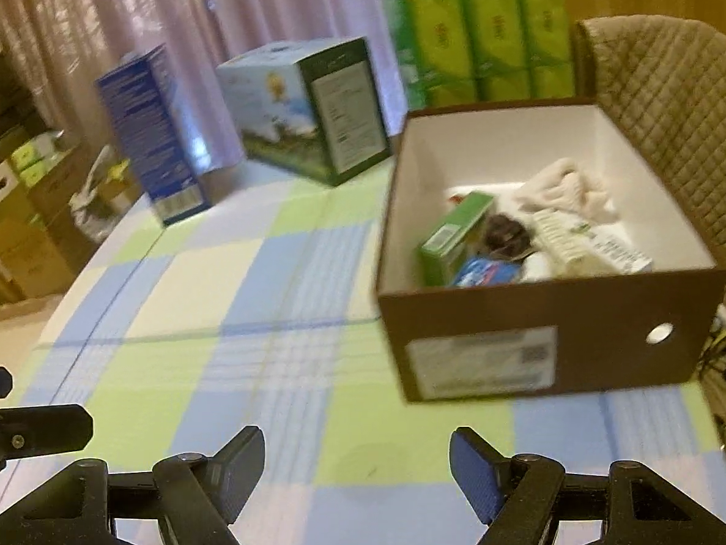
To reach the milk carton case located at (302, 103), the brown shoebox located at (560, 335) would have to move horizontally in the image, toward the left.
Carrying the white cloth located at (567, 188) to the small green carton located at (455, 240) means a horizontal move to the left in the frame.
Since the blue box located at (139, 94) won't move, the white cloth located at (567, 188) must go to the left in the image to meet it.
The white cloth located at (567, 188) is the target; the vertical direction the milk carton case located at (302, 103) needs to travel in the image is down.
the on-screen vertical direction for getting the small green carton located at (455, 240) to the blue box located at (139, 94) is up
